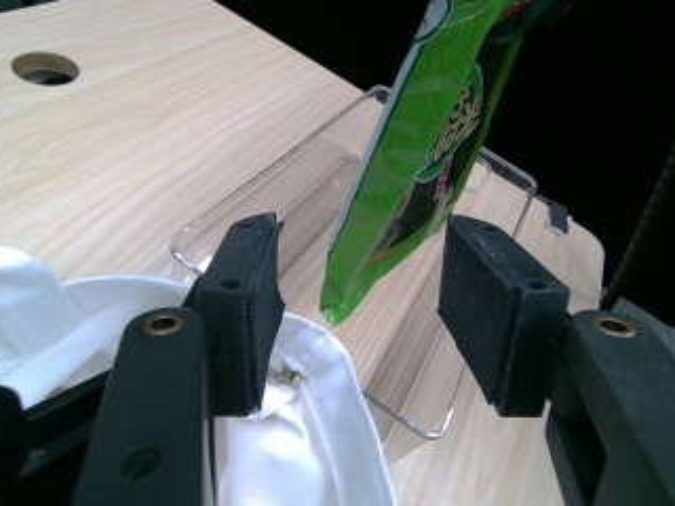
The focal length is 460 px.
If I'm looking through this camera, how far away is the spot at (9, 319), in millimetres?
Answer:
157 mm
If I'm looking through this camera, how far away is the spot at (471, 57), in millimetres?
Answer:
134 mm
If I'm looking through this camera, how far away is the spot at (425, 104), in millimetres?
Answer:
142 mm
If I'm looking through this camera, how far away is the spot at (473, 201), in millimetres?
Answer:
463 mm
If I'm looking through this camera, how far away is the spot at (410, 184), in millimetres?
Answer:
162 mm
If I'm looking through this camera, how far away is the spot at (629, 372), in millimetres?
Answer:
63 mm
